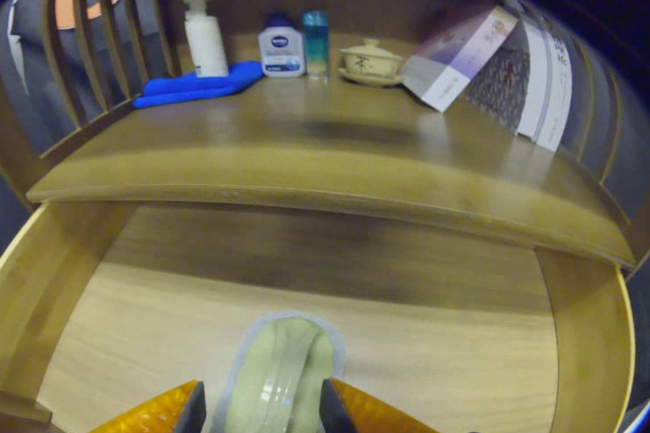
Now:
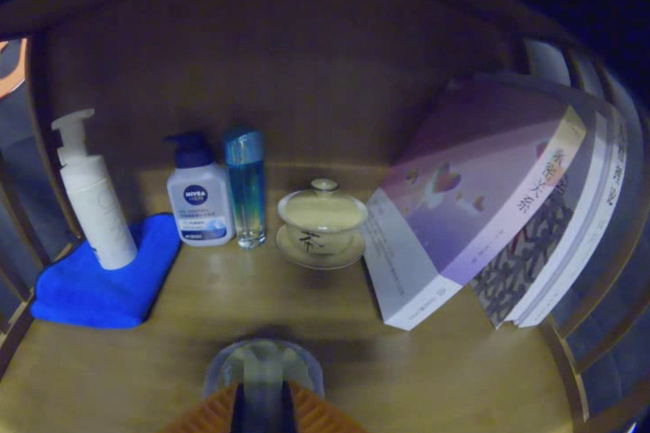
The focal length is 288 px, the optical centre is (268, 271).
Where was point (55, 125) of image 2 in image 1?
[186, 0]
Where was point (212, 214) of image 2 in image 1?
[290, 54]
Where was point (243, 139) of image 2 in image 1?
[313, 13]
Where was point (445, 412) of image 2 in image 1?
[476, 146]
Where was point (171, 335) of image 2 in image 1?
[261, 98]
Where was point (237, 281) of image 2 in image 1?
[310, 86]
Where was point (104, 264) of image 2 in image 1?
[203, 75]
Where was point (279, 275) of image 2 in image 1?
[341, 86]
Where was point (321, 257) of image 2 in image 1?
[372, 76]
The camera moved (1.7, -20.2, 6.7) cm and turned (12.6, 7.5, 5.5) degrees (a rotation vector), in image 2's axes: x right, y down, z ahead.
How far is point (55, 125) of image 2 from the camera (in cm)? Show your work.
Match in image 1: (186, 0)
Lens distortion: too large to triangulate
Depth: about 15.8 cm
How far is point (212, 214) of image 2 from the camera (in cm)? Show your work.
Match in image 1: (290, 54)
Lens distortion: too large to triangulate
Depth: about 27.2 cm
